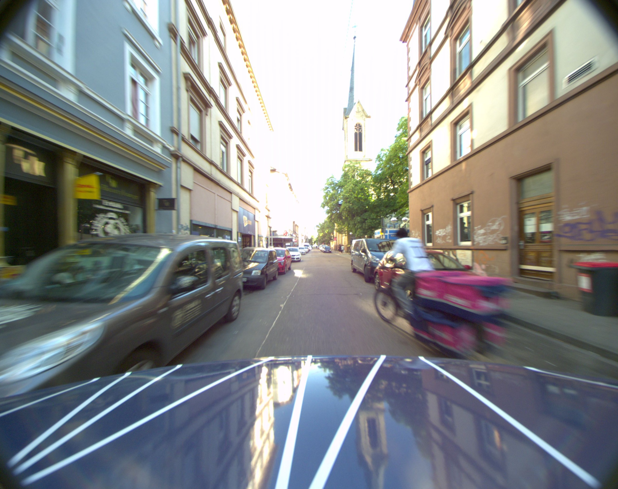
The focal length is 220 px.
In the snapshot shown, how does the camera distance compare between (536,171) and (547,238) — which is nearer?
(536,171)

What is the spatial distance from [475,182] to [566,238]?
3.85 metres

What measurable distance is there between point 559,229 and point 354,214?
22395 mm

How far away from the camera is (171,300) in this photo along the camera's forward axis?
246cm

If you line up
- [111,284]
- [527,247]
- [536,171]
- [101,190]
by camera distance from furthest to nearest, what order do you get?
[527,247] → [536,171] → [101,190] → [111,284]

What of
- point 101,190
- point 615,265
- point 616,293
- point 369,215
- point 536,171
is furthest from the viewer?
point 369,215

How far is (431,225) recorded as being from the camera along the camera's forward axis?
12215mm

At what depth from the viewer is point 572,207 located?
5.32 metres

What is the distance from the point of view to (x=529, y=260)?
663 centimetres

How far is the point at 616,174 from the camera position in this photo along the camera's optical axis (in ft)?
14.9

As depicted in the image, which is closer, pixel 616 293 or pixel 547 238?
pixel 616 293

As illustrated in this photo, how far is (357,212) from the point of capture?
26243mm

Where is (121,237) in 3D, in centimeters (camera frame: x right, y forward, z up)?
(-637, 732, 32)

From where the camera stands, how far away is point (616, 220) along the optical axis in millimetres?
4561

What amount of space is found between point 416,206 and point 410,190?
4.23ft

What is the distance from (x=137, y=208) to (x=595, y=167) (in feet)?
39.4

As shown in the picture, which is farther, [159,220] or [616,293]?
[159,220]

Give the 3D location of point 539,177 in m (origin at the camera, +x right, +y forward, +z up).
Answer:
(6.59, 6.24, 1.98)

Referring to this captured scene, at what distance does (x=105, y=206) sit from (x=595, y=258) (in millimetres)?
12522

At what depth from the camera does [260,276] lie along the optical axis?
790cm

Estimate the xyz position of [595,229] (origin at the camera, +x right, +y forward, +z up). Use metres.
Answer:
(6.45, 4.91, 0.40)

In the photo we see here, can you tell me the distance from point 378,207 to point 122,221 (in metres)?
23.3

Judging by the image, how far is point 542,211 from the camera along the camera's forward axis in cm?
621
